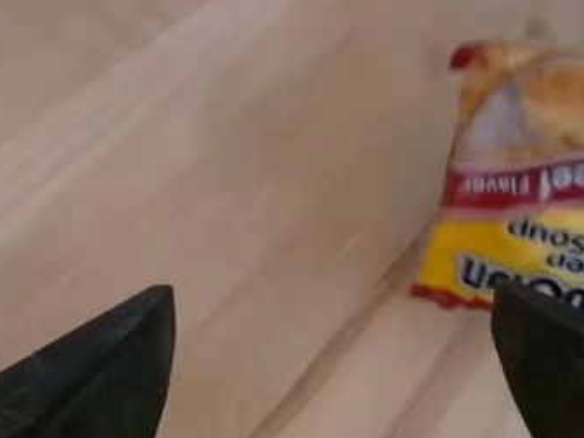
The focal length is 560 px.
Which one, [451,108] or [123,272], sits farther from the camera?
[451,108]

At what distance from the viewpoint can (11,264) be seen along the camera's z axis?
184mm

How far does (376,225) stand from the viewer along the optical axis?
25.8cm

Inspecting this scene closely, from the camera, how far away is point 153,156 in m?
0.212

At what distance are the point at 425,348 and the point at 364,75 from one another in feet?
0.432

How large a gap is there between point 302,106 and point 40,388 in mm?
197

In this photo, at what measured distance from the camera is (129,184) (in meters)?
0.206

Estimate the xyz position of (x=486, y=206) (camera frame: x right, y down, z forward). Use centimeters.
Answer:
(7.2, -0.4, 20.8)

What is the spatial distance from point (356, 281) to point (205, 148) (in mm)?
87

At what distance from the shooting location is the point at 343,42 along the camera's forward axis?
0.859ft

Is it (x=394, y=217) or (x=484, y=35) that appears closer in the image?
(x=394, y=217)

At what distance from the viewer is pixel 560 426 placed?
8.5 cm

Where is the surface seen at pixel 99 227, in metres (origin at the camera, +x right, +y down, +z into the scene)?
(-0.068, 0.003, 0.199)

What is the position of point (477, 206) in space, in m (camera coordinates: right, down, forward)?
(0.069, -0.004, 0.210)

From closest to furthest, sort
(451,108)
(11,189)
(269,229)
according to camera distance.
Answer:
(11,189)
(269,229)
(451,108)

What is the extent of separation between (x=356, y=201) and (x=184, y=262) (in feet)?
0.277

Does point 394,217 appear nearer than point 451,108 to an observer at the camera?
Yes

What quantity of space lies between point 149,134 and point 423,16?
0.530 ft

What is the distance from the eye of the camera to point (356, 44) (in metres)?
0.265

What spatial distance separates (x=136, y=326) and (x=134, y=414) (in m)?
0.013

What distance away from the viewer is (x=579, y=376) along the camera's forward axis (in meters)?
0.080

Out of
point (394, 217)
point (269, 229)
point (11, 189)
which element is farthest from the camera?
point (394, 217)

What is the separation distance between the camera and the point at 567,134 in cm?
19.4
